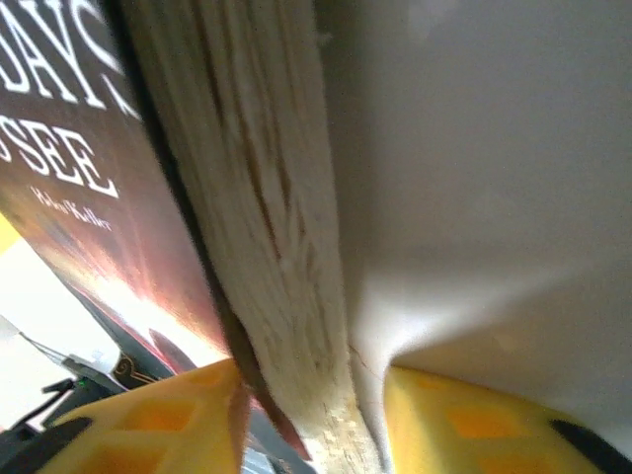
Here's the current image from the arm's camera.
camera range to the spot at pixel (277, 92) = 5.0 cm.
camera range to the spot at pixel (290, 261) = 6.6 cm.
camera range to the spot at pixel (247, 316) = 7.0 cm.
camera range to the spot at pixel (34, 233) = 13.4 cm.
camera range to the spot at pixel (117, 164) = 7.0 cm.
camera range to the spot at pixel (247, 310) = 7.0 cm.
